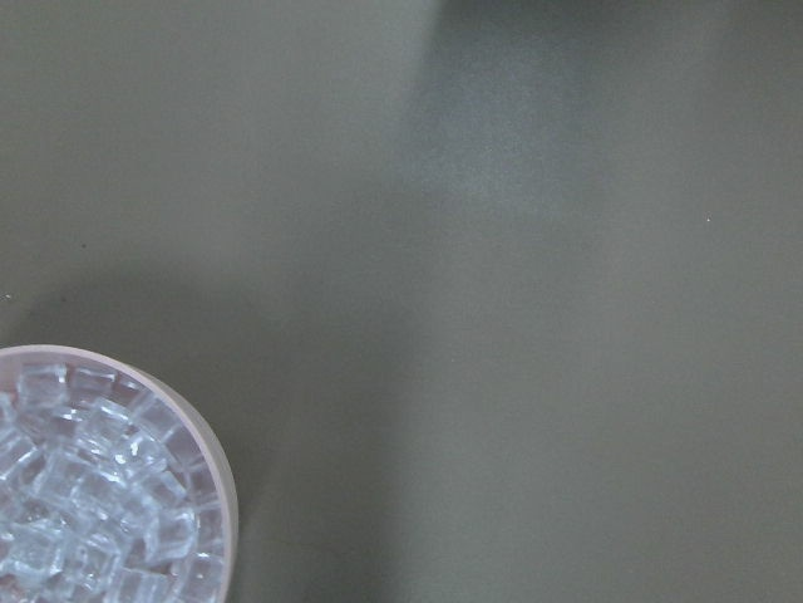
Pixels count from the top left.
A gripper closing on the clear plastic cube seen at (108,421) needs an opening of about 1 inch.
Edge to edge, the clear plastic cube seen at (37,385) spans 1 inch.
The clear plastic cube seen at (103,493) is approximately 1 inch in width.
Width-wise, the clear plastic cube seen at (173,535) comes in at 1 inch.
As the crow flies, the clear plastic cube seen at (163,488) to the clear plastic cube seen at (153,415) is 2 inches.
